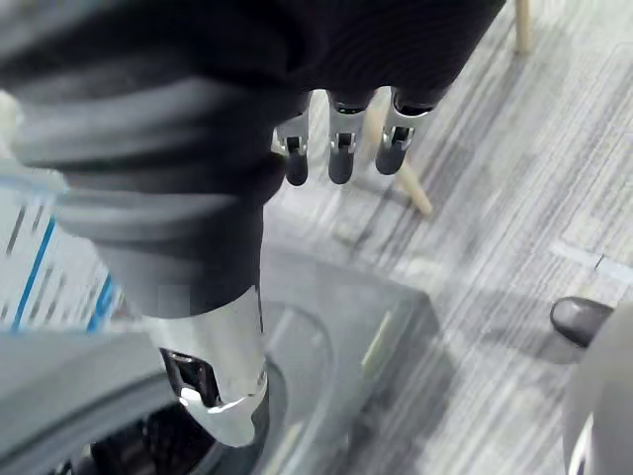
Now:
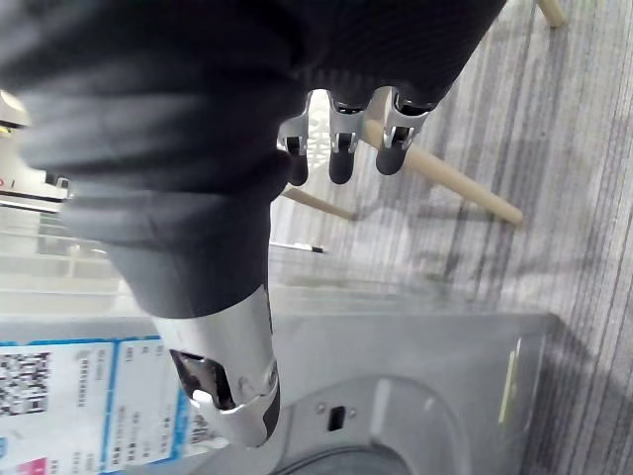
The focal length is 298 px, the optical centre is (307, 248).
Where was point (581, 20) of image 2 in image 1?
[538, 56]
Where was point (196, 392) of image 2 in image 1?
on the gripper
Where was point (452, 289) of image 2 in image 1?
[358, 256]
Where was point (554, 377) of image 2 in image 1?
[410, 340]
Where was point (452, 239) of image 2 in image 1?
[373, 214]
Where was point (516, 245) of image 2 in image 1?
[418, 233]
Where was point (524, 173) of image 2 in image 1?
[446, 174]
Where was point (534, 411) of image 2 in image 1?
[387, 361]
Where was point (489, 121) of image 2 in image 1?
[436, 117]
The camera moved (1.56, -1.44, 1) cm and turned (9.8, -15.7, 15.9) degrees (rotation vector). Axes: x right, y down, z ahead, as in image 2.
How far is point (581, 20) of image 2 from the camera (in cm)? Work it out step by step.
Match in image 1: (538, 56)
Lens distortion: too large to triangulate
Depth ≈ 47.3 cm
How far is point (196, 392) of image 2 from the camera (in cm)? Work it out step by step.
Match in image 1: it moves with the camera, so can't triangulate
Depth ≈ 6.2 cm
